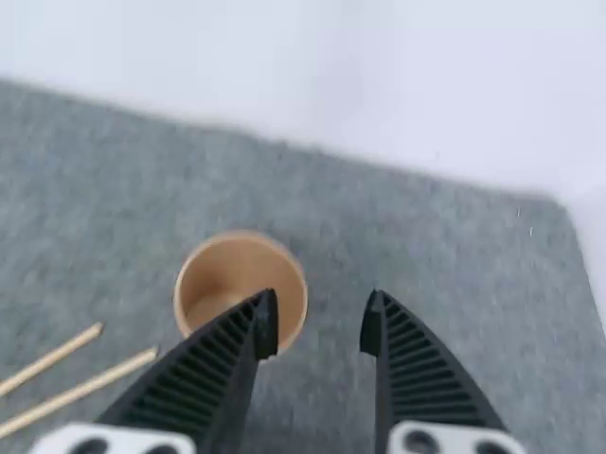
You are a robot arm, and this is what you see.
How far away does the surface at (194, 52) sit from the point where this was shot? Reply in plain English. Close to 36.2 cm.
Estimate, in the real 3D scene, the distance from the surface at (62, 81) to the surface at (482, 256). Reply in plain English. Around 43.8 cm, point to point.
Next: the surface at (239, 343) or the surface at (454, 227), which is closer to the camera? Reply in plain English. It's the surface at (239, 343).
Estimate how far from the lens the surface at (482, 256) is. Reply in plain English. Looks like 43.6 cm.
Camera-to-surface at (136, 69) range? Reply in plain English. Roughly 38.2 cm.
The surface at (62, 81) — depth? Reply in plain English. Looks like 39.9 cm.
How far is the surface at (165, 142) from where the picture was taken? Reply in plain English. It's 39.3 cm away.
